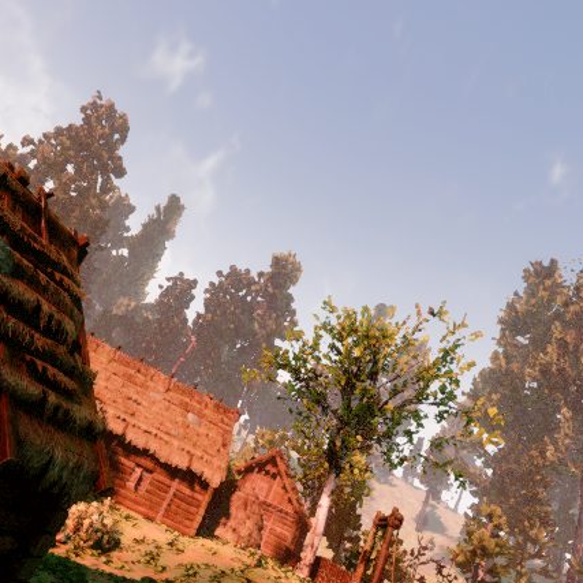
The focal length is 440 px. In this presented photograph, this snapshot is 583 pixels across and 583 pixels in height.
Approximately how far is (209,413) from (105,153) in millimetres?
63216

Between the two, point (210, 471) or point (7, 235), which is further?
point (210, 471)

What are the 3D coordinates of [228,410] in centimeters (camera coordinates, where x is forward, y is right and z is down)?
(2860, -435, 811)

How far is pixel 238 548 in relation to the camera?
1926 cm

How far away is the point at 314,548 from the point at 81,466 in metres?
19.6

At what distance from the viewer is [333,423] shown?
2589cm

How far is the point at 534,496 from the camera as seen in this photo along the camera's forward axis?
2628 inches

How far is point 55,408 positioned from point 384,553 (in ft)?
37.7

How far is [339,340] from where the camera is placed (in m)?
27.8

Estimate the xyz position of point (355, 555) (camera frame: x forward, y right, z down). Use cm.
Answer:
(2253, 328, 1397)

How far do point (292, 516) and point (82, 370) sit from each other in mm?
32336

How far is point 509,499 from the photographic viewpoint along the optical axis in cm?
6800

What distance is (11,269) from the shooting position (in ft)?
22.8

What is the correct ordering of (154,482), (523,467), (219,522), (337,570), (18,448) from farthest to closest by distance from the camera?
(523,467)
(219,522)
(154,482)
(337,570)
(18,448)

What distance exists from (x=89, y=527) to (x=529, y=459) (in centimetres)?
7270

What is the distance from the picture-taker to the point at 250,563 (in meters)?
16.7

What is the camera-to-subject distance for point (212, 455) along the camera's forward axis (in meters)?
24.1

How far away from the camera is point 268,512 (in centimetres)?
3506

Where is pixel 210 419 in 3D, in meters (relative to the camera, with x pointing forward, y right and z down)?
(27.05, -5.27, 8.33)

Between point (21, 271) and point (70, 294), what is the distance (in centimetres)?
171

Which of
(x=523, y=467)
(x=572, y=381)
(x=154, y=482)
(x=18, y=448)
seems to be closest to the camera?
(x=18, y=448)

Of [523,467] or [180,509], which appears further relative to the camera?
[523,467]

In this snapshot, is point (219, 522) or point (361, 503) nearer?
point (219, 522)
